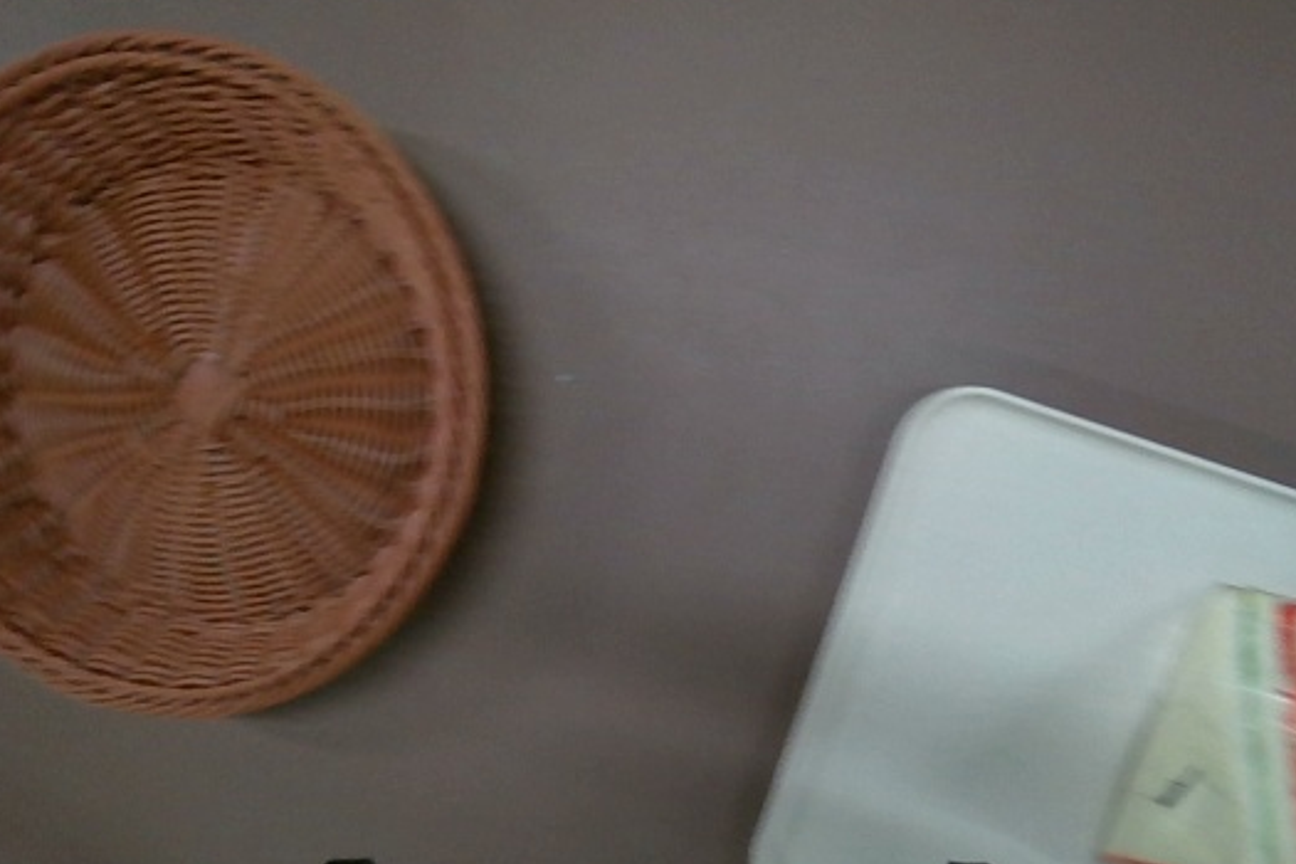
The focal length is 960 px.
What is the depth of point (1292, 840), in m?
0.437
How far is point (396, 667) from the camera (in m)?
0.472
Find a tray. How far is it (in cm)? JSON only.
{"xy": [1038, 554], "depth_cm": 43.2}
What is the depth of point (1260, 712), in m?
0.432
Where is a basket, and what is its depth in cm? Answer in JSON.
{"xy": [216, 356], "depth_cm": 45.0}
